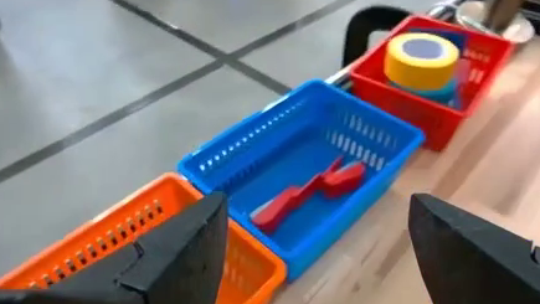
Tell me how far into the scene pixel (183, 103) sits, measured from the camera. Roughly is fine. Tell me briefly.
Around 1.9 meters.
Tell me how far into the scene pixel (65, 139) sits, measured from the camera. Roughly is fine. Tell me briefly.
Around 1.7 meters.
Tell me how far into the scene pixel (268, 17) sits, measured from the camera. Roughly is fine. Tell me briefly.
Around 2.5 meters.
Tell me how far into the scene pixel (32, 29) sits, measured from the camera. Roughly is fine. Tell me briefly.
Around 2.5 meters.
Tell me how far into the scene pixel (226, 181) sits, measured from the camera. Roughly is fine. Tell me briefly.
Around 0.3 meters.
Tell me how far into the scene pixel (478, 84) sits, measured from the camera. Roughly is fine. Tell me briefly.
Around 0.4 meters.
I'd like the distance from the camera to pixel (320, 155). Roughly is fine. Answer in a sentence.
Pixel (320, 155) sits about 0.4 meters away.
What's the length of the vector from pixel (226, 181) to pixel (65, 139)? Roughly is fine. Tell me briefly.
Close to 1.7 meters.
